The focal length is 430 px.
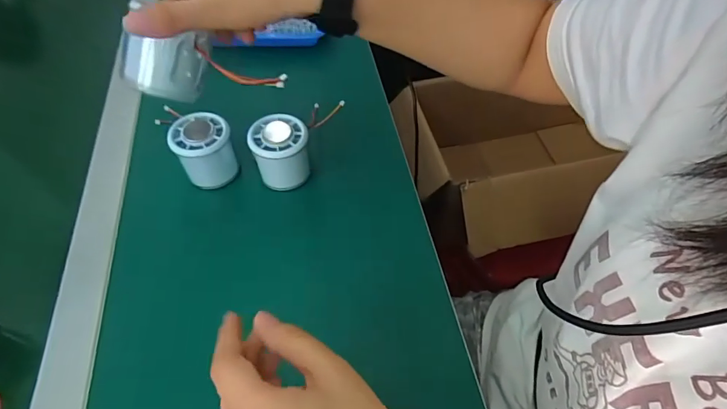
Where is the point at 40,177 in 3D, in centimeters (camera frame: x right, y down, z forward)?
(-123.7, -10.5, 167.2)

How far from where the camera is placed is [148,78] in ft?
1.025

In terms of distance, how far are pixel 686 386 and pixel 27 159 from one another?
202.1 centimetres

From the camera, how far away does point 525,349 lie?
16.55 inches

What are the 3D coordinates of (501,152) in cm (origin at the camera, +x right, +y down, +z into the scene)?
(27.6, -10.4, 84.7)

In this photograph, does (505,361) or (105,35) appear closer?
(505,361)

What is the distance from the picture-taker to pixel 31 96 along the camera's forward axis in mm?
1561

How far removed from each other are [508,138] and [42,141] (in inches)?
66.34

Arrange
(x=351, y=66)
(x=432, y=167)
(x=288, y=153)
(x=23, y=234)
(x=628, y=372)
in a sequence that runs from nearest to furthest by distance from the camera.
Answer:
1. (x=628, y=372)
2. (x=288, y=153)
3. (x=351, y=66)
4. (x=432, y=167)
5. (x=23, y=234)

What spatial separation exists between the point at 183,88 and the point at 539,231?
48.2cm

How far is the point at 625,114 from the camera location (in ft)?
0.870

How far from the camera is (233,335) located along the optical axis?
0.248 metres

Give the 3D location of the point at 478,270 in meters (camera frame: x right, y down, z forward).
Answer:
(0.184, 0.106, 0.678)

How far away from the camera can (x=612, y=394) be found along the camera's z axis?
0.242 meters

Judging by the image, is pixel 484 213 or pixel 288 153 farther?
pixel 484 213

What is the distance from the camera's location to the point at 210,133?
42.1cm

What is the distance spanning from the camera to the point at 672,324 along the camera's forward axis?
0.184 m

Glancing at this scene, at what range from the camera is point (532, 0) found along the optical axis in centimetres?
34.9

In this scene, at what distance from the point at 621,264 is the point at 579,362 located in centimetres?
8.1

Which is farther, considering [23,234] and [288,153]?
[23,234]

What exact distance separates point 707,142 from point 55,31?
1869 millimetres

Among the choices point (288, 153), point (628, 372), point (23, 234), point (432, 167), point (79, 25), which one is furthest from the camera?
point (23, 234)

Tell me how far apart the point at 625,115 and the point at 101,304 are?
0.398 metres
